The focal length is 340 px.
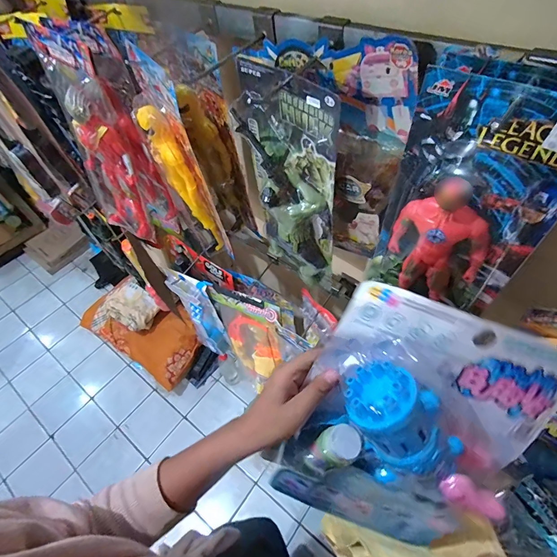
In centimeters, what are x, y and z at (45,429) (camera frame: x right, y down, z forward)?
(-95.9, 62.2, 138.9)

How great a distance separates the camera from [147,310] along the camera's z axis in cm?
142.7

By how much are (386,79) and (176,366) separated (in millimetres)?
1317

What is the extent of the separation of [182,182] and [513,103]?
1.431ft

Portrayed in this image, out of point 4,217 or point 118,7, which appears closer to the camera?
point 118,7

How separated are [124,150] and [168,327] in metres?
0.960

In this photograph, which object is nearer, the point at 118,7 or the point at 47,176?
the point at 118,7

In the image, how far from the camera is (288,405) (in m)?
0.328

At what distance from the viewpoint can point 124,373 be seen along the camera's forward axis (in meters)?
1.515

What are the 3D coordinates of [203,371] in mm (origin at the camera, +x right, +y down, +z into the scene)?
(-330, 409, 1488)

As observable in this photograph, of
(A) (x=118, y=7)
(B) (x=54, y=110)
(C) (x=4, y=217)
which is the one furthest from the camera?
(C) (x=4, y=217)

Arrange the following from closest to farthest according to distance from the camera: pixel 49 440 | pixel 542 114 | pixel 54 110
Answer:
pixel 542 114 → pixel 54 110 → pixel 49 440

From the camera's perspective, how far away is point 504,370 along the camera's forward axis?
0.976 ft

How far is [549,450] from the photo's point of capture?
0.600 m

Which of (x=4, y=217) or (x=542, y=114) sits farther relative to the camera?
(x=4, y=217)

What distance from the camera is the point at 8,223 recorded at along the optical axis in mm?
1915

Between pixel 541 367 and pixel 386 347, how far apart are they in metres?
0.139

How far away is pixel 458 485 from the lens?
0.988 ft

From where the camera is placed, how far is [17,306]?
1.811 m

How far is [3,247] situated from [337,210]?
2.191 metres

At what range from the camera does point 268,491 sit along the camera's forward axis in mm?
1203

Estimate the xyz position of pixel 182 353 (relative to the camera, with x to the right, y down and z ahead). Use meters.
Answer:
(-0.409, 0.319, 1.438)

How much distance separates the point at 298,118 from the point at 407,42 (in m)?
0.131
